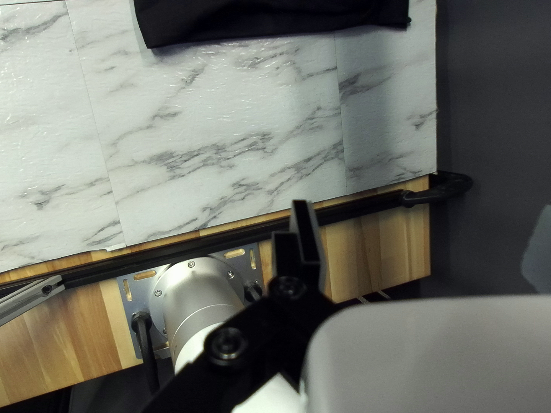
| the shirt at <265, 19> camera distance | 476 millimetres |
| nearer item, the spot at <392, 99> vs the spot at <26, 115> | The spot at <26, 115> |
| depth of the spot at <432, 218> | 707 millimetres |
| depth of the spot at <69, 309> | 483 millimetres |
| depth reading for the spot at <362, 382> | 68 millimetres |
